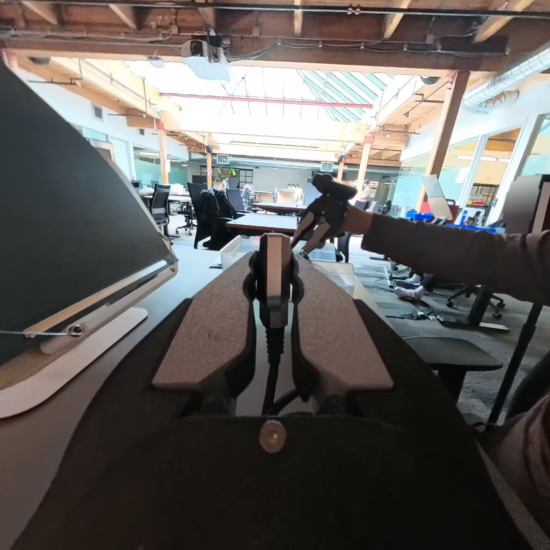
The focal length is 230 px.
Operator: What's the range from the camera to the spot at pixel (x=493, y=205)? Measure in m.
Robot: 3.9 metres
Operator: The spot at pixel (x=326, y=31) — depth? Measure in m.
Robot: 3.3 metres
Operator: Can you tell how far the spot at pixel (x=485, y=333) is from the camera? Measure in m.
Robot: 1.9 metres
Operator: Has the spot at pixel (x=428, y=94) got more than 2 metres of space between it and the camera? (Y/N)
Robot: Y
